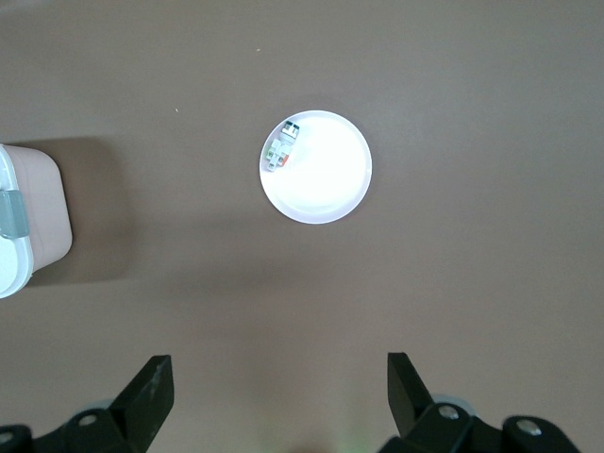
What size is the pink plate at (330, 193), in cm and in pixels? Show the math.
Physical span: about 18.6 cm
Opposite edges: (315, 110), (315, 224)
Apparent span = 224 - 110 = 114 px
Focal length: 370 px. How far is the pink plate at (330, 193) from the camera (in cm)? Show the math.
Depth = focal length * physical span / apparent span = 370 * 18.6 / 114 = 60.4 cm
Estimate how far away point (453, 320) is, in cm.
65.3
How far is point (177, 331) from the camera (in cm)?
67.7
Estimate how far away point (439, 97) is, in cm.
59.0
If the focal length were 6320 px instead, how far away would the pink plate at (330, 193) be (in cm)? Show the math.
Depth = focal length * physical span / apparent span = 6320 * 18.6 / 114 = 1031.2 cm
